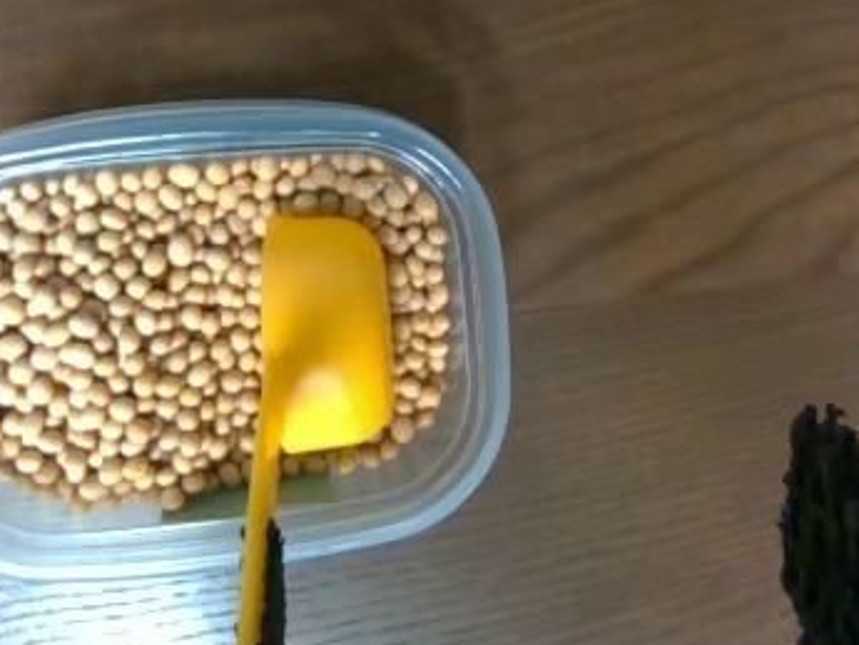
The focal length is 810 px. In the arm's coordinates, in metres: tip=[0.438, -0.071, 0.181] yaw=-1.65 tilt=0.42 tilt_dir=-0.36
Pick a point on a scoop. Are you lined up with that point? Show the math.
Scoop: pixel (324, 282)
Where the gripper would land: (300, 356)
Error right in the image ≈ 0.007 m
Error up in the image ≈ 0.019 m
Image right, in the arm's axes = (cos(yaw), sin(yaw)) = (cos(-1.65), sin(-1.65)) = (-0.079, -0.997)
Image up, in the arm's axes = (-sin(yaw), cos(yaw)) = (0.997, -0.079)
Move = error right × image right + error up × image up = 0.007 × (-0.079, -0.997) + 0.019 × (0.997, -0.079) = (0.018, -0.008) m
Target = tip + move = (0.438, -0.071) + (0.018, -0.008) = (0.456, -0.079) m
Length of the move = √(0.018² + (-0.008)²) = 0.01970 m
Lined up (within 0.02 m)? 0.01970 < 0.02, so yes
